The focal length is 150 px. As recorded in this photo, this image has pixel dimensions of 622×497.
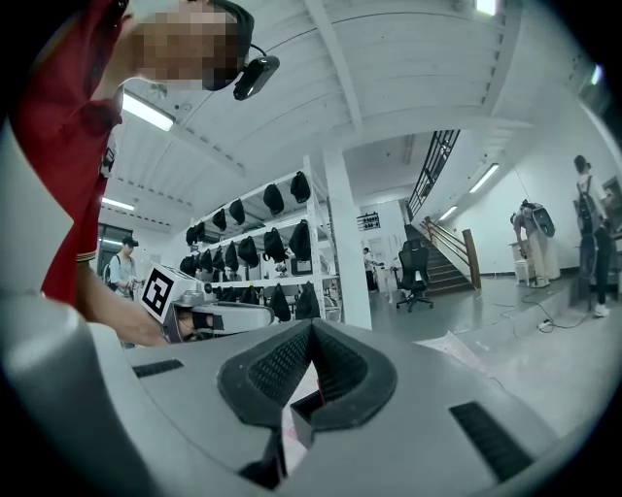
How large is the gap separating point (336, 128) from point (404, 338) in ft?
8.846

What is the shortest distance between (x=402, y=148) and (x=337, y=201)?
18.050 ft

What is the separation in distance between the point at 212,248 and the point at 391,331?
2305 millimetres

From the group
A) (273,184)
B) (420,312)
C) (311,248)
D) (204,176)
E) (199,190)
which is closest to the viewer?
(311,248)

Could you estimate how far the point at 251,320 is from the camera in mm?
172

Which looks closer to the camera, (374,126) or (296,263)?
(296,263)

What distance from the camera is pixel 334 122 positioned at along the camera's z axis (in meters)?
1.574

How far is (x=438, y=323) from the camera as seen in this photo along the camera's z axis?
1348 mm

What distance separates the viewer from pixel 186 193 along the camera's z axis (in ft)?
8.062

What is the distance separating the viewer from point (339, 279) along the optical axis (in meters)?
1.343

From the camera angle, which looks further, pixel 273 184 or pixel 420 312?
pixel 420 312

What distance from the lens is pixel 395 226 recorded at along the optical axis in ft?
10.399

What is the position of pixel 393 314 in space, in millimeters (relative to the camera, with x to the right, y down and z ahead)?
(1298, 1105, 2082)

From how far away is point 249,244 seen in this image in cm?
115.2

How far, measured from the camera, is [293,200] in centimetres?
152.8

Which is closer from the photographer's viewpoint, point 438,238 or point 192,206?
point 192,206

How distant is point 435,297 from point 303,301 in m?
3.067

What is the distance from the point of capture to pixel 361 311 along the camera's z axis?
1216 millimetres

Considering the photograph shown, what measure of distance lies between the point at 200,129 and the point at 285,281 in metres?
2.203

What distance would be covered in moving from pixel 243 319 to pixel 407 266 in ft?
8.463

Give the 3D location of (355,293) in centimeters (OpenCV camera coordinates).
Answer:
(38.0, 42.1, 125.8)

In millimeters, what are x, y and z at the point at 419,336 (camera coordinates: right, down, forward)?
(1143, 963, 1228)

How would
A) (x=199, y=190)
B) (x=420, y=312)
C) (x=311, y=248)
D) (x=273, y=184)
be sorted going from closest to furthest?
(x=311, y=248) < (x=273, y=184) < (x=420, y=312) < (x=199, y=190)
